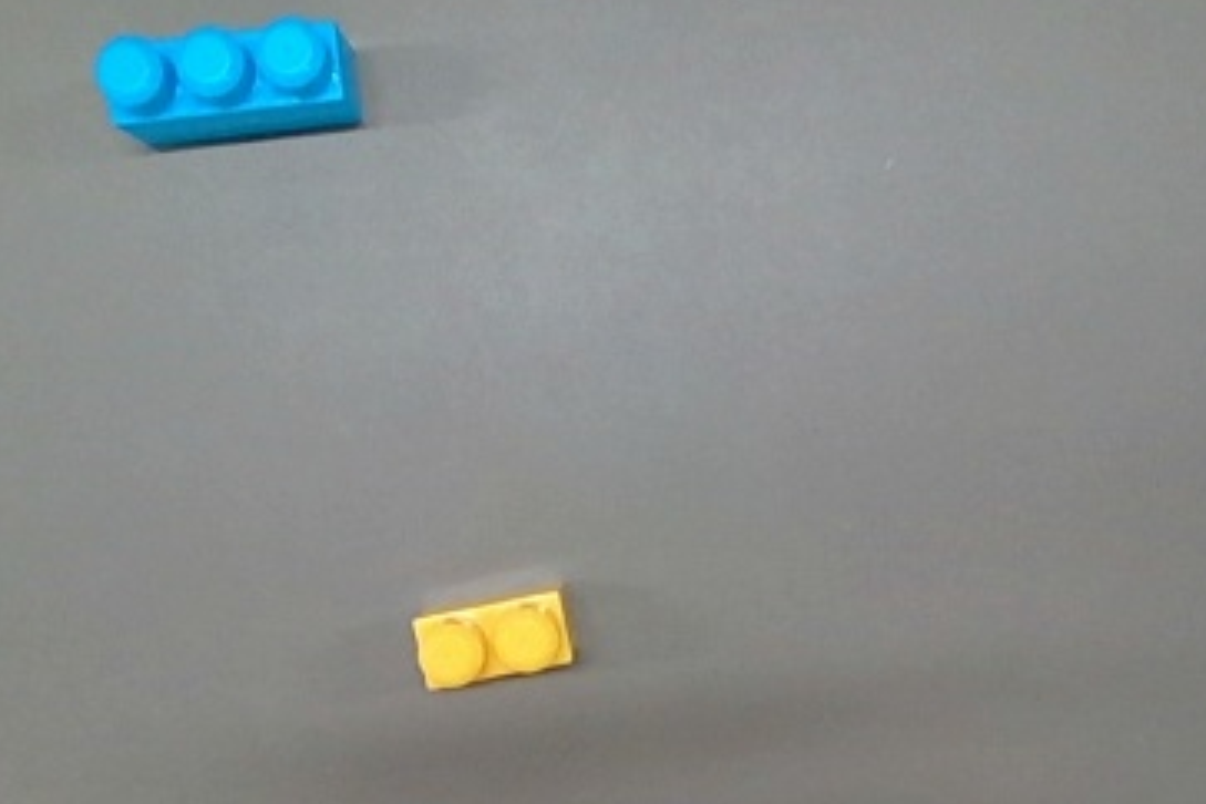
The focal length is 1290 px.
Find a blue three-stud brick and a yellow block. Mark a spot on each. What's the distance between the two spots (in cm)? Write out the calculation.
Blue three-stud brick: pixel (217, 84), depth: about 50.3 cm
Yellow block: pixel (503, 639), depth: about 53.6 cm
Difference in the image plane: about 24.5 cm
Depth difference = 53.6 - 50.3 = 3.3 cm
Distance = sqrt(difference in the image plane^2 + depth difference^2) = sqrt(24.5^2 + 3.3^2) = 24.7 cm
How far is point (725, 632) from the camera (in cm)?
57.7
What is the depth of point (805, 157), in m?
0.55
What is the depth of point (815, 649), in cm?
57.8
